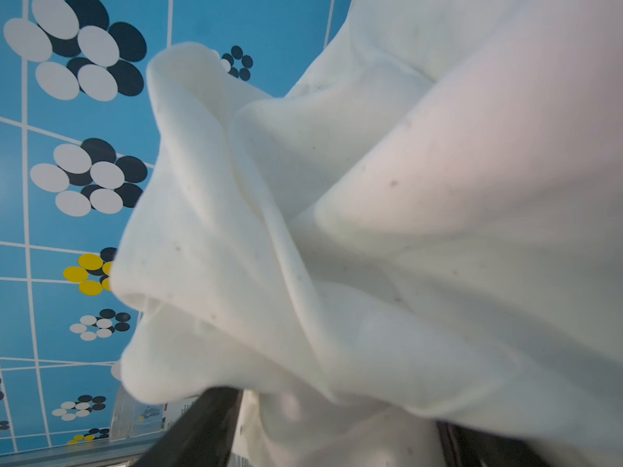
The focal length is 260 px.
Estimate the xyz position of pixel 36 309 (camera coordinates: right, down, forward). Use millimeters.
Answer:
(-408, 106, 438)

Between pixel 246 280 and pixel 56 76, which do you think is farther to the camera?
pixel 56 76

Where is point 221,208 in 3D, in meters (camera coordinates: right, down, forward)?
(-0.022, -0.006, 0.067)

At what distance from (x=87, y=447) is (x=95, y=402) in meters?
0.127

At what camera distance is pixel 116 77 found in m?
0.323

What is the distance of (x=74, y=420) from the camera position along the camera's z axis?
569mm

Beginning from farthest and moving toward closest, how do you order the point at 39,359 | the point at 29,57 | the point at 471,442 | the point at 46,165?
1. the point at 39,359
2. the point at 46,165
3. the point at 29,57
4. the point at 471,442

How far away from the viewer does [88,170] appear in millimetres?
364

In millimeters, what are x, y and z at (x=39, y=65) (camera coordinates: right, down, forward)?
(-287, -168, 305)

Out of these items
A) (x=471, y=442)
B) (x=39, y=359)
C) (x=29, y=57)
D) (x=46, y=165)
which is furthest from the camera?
(x=39, y=359)

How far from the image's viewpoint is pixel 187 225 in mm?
70

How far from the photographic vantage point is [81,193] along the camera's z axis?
375mm

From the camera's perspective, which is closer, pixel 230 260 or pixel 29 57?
pixel 230 260

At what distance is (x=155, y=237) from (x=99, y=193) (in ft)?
1.283

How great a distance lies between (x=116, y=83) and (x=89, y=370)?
0.472 m

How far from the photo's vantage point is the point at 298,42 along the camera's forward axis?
0.339m

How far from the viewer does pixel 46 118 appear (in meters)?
0.328

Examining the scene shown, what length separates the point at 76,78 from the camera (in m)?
0.317

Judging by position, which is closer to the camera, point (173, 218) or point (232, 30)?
point (173, 218)

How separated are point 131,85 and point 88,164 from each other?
0.368 feet

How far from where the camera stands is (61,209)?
0.379 metres

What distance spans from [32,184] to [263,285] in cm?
44.6

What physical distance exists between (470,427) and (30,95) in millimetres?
466
